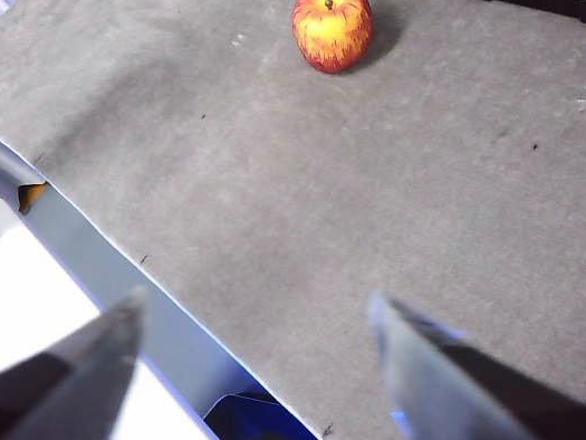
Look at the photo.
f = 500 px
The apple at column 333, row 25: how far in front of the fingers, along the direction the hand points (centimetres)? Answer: About 32.8 cm along the axis.
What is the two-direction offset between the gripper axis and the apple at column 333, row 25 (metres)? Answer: The gripper should go 0.060 m right and 0.063 m up.
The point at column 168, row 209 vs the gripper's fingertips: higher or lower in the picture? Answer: In the picture, the point at column 168, row 209 appears higher than the gripper's fingertips.
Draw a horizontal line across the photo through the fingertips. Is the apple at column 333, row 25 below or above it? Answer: In the photo, the apple at column 333, row 25 is above the fingertips.
